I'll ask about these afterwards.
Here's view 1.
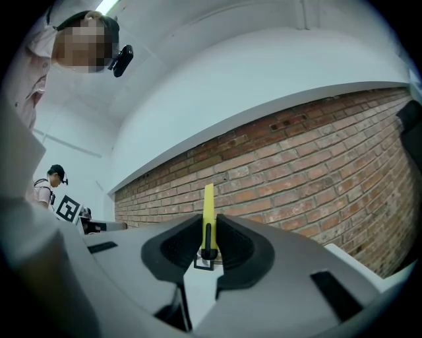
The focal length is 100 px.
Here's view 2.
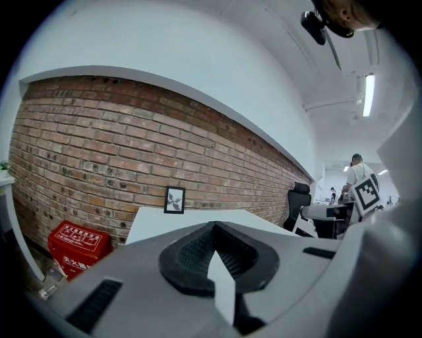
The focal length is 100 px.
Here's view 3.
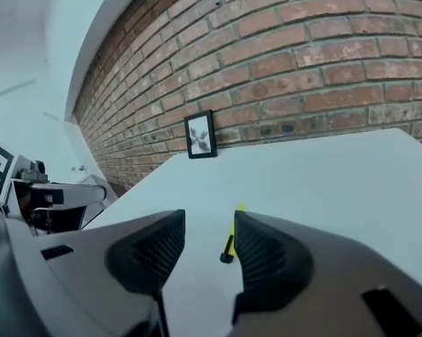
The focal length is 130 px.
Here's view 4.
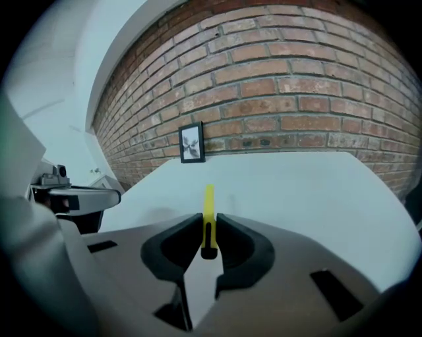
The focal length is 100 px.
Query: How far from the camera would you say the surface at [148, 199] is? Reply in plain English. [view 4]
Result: The depth of the surface at [148, 199] is 9.6 inches.
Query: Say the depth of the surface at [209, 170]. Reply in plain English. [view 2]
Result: The depth at the surface at [209, 170] is 26.0 inches.
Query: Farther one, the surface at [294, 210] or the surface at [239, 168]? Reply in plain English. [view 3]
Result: Between the surface at [294, 210] and the surface at [239, 168], the more distant from the lens is the surface at [239, 168].
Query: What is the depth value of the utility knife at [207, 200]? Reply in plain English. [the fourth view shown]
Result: The depth at the utility knife at [207, 200] is 5.0 inches.
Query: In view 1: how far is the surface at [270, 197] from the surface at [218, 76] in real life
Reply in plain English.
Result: The straight-line distance between the surface at [218, 76] and the surface at [270, 197] is 32.7 inches.
